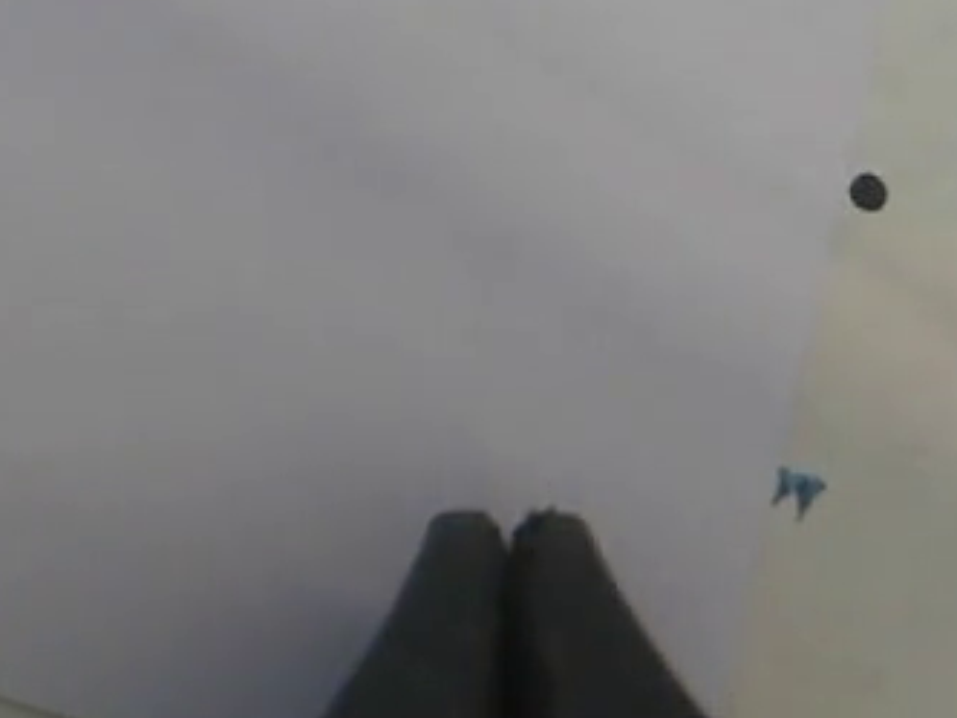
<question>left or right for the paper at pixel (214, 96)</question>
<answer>I'd say left.</answer>
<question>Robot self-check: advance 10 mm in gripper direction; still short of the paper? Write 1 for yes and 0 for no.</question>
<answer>1</answer>
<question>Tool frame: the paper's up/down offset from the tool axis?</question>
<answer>Nudge it 38 mm up.</answer>
